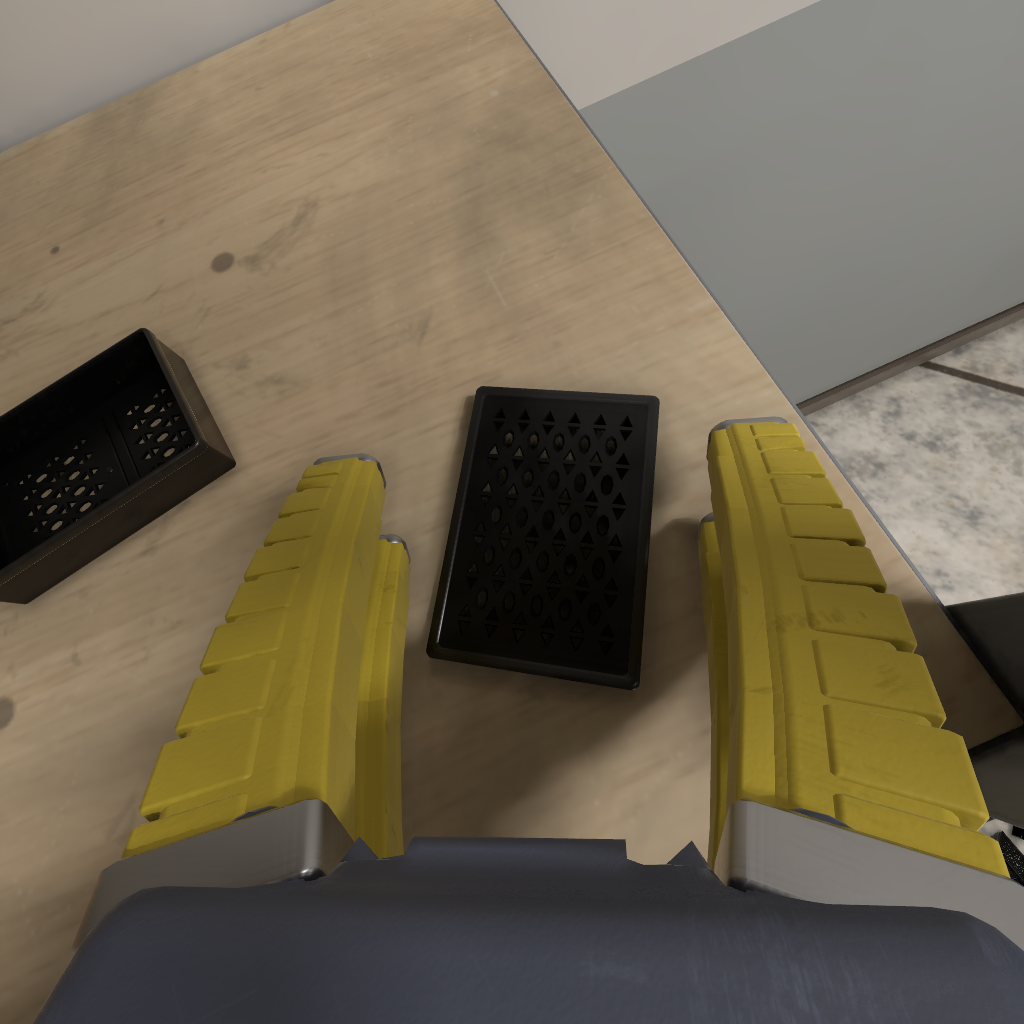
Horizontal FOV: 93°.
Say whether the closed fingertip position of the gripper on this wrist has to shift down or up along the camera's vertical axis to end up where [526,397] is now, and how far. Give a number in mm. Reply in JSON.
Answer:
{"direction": "up", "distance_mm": 39}

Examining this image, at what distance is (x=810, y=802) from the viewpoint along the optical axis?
0.174 ft

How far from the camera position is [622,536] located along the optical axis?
0.152 metres

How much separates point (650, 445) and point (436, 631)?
0.298 feet

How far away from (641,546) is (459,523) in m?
0.059

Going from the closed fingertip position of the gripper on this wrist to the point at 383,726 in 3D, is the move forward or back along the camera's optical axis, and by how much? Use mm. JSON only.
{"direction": "back", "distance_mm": 44}

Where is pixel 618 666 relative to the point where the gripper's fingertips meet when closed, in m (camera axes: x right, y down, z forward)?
(0.021, 0.046, -0.006)

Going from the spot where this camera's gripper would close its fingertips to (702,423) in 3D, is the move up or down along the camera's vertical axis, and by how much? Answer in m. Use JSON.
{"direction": "up", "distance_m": 0.029}

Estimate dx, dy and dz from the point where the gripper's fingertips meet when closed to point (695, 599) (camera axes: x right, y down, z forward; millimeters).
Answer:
(47, 29, 4)

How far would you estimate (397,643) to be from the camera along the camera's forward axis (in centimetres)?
12.9

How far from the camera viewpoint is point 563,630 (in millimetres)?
146

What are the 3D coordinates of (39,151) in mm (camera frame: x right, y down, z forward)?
(-264, -201, 272)

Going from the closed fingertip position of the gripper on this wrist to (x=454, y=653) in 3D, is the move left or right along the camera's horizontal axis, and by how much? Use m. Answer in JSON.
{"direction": "left", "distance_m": 0.027}

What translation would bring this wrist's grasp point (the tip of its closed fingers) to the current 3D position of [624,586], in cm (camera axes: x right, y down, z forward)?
(2.5, 2.4, 0.1)

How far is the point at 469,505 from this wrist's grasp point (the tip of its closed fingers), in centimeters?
2.8

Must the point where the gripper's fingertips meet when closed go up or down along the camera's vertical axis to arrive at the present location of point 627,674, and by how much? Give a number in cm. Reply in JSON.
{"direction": "down", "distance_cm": 4.8}

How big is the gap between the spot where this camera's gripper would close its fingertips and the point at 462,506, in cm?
3.0

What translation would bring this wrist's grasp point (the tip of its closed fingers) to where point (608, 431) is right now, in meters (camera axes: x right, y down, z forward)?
(0.023, -0.025, 0.017)

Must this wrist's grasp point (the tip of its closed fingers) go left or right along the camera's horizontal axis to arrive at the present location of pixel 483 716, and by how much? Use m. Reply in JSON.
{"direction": "left", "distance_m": 0.018}

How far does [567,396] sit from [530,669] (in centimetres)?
9.1
